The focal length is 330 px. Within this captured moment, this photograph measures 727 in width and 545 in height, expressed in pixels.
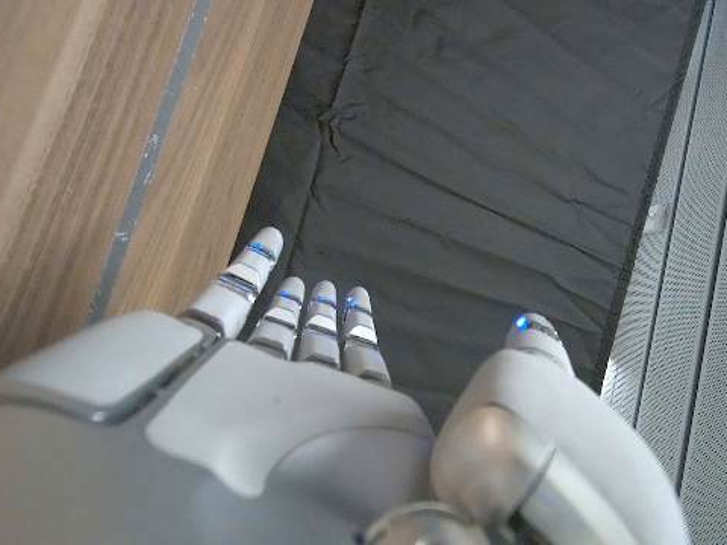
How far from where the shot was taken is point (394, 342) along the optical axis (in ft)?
2.14

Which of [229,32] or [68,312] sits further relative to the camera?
[229,32]

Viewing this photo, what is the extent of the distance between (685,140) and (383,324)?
177.2 centimetres

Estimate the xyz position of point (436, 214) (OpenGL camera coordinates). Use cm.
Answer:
(15.1, 10.9, -67.4)

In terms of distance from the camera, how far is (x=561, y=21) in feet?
2.38

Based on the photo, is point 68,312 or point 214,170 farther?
point 214,170

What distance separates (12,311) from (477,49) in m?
0.81

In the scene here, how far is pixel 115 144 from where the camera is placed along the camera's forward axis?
0.21m

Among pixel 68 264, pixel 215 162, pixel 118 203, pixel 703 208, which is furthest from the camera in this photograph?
pixel 703 208

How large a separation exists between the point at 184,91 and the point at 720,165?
1890 mm

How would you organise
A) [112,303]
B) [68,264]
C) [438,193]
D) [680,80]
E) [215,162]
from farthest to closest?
1. [680,80]
2. [438,193]
3. [215,162]
4. [112,303]
5. [68,264]

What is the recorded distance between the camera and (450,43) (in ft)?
2.26

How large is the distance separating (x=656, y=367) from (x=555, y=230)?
1067 mm

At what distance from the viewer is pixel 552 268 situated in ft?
2.42

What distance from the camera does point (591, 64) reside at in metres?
0.74

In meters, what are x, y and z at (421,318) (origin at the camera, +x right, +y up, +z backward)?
(0.119, -0.086, -0.664)

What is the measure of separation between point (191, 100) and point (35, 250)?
6.02 inches

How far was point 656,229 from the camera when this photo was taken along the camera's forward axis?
1458mm

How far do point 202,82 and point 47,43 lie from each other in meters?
0.14

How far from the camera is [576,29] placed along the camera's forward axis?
0.73 metres

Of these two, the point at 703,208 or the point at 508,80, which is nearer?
the point at 508,80

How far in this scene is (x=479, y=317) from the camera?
2.282 ft

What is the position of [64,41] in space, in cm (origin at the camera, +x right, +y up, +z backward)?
(-13.0, 9.3, -15.8)
